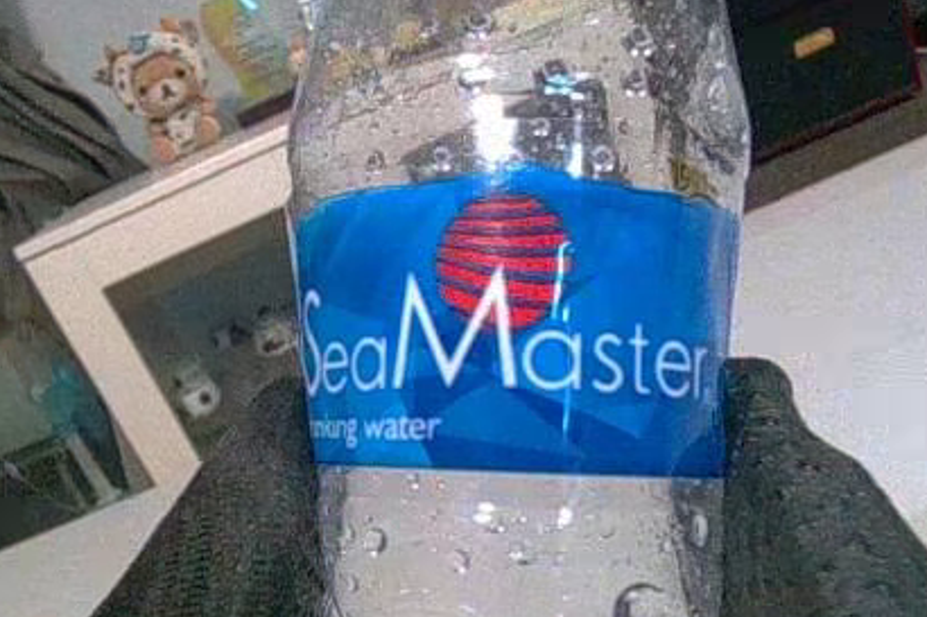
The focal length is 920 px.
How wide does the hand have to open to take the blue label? 26 millimeters.
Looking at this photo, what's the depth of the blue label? 77 millimeters.
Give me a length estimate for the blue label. 41 millimeters.
